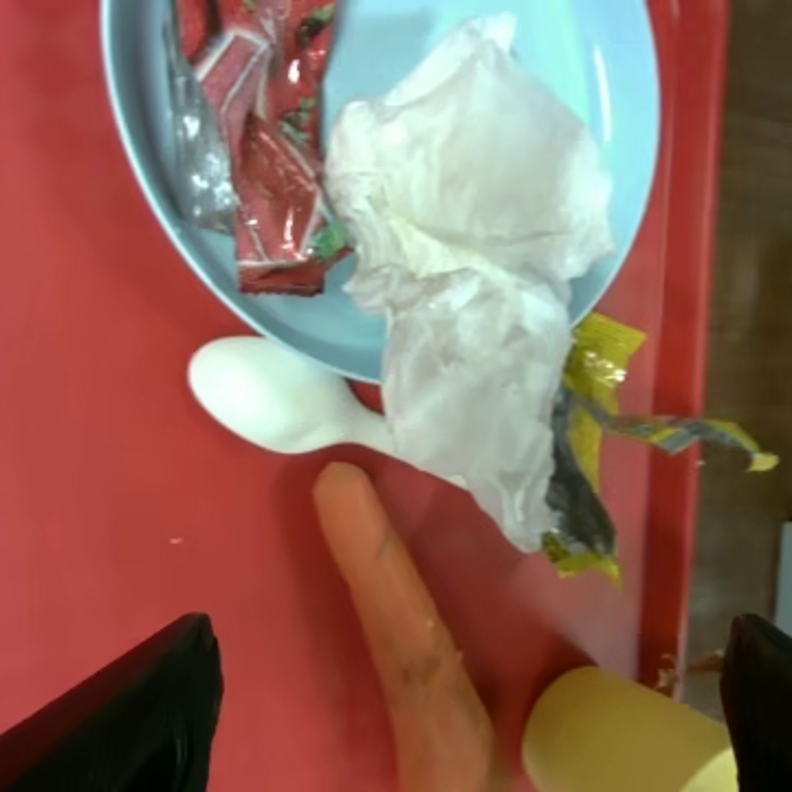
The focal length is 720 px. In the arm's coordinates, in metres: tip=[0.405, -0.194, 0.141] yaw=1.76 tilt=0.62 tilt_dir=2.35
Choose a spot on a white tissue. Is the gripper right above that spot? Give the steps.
White tissue: at (465, 174)
Spot straight below the gripper: (231, 450)
Gap right in the picture ~ 0.056 m
Gap up in the picture ~ 0.082 m
Picture right, in the arm's axes = (cos(yaw), sin(yaw)) = (cos(1.76), sin(1.76)) = (-0.188, 0.982)
Picture up, in the arm's axes = (-sin(yaw), cos(yaw)) = (-0.982, -0.188)
Move = gap right * picture right + gap up * picture up = 0.056 * (-0.188, 0.982) + 0.082 * (-0.982, -0.188) = (-0.091, 0.040) m
New position = tip + move = (0.405, -0.194) + (-0.091, 0.040) = (0.314, -0.154) m
Distance to move = sqrt((-0.091)**2 + 0.040**2) = 0.099 m
Lined up (within 0.02 m)? 0.099 >= 0.02, so no
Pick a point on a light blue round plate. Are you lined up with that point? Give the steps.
Light blue round plate: at (581, 36)
Spot straight below the gripper: (231, 450)
Gap right in the picture ~ 0.126 m
Gap up in the picture ~ 0.144 m
Picture right, in the arm's axes = (cos(yaw), sin(yaw)) = (cos(1.76), sin(1.76)) = (-0.188, 0.982)
Picture up, in the arm's axes = (-sin(yaw), cos(yaw)) = (-0.982, -0.188)
Move = gap right * picture right + gap up * picture up = 0.126 * (-0.188, 0.982) + 0.144 * (-0.982, -0.188) = (-0.165, 0.097) m
New position = tip + move = (0.405, -0.194) + (-0.165, 0.097) = (0.240, -0.097) m
Distance to move = sqrt((-0.165)**2 + 0.097**2) = 0.191 m
Lined up (within 0.02 m)? 0.191 >= 0.02, so no
